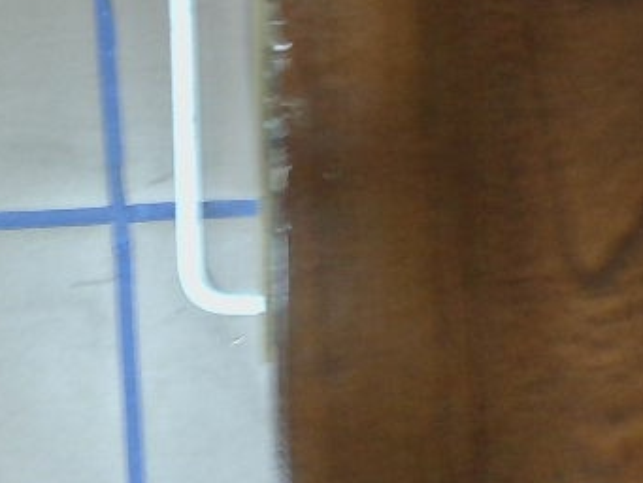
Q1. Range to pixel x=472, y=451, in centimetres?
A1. about 33.5 cm

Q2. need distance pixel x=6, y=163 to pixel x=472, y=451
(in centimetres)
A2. about 27.1 cm

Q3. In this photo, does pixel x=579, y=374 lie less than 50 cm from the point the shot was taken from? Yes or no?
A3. yes

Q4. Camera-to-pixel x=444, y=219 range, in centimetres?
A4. about 32.0 cm

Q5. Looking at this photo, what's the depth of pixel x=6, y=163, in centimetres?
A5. about 44.2 cm

